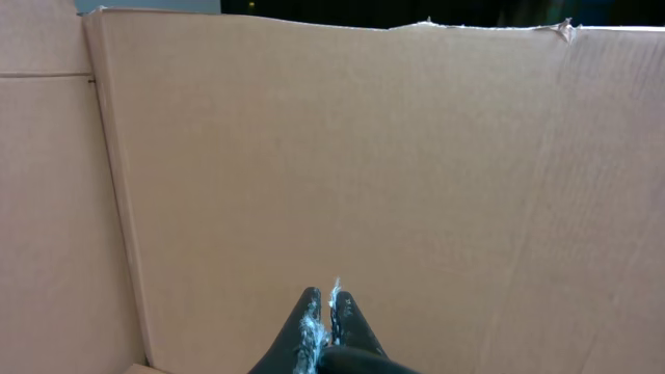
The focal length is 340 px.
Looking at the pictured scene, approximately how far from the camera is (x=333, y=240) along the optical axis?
1.782 feet

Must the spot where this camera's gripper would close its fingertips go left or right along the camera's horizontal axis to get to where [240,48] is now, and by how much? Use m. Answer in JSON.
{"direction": "left", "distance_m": 0.130}

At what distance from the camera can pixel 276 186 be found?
1.760 feet

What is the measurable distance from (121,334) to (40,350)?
0.604 feet

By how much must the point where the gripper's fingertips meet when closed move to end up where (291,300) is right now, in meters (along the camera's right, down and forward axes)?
(-0.076, 0.172, 0.518)

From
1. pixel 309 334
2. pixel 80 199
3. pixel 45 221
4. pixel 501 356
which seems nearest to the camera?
pixel 309 334

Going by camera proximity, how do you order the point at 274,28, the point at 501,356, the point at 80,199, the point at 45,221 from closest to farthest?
the point at 274,28, the point at 501,356, the point at 45,221, the point at 80,199

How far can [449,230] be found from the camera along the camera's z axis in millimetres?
483

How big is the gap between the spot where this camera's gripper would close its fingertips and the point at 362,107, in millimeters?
387

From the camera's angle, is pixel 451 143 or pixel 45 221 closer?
pixel 451 143

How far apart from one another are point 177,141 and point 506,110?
1.631 feet

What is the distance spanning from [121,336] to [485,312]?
31.16 inches

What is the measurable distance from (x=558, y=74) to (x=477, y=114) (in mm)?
94

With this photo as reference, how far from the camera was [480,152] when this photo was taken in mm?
431

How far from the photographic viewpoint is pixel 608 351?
484 mm

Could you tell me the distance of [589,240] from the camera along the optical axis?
1.435 feet

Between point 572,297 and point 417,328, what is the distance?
0.756 feet

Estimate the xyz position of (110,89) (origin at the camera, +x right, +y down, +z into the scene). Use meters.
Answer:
(-0.380, -0.167, 0.570)

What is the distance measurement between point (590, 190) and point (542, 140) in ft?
0.292

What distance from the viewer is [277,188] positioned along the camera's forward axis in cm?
53.8

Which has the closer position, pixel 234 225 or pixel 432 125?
pixel 432 125

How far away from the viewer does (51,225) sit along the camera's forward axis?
0.586 meters

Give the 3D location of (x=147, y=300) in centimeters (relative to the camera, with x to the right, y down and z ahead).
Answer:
(-40.7, 24.7, 73.2)

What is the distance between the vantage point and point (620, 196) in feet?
1.341

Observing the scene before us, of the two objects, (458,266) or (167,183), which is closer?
(458,266)

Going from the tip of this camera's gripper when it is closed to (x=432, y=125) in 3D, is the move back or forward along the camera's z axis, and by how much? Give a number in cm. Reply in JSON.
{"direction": "forward", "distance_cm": 34.0}

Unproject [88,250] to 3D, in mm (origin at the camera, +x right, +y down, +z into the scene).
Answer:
(-485, 125, 663)
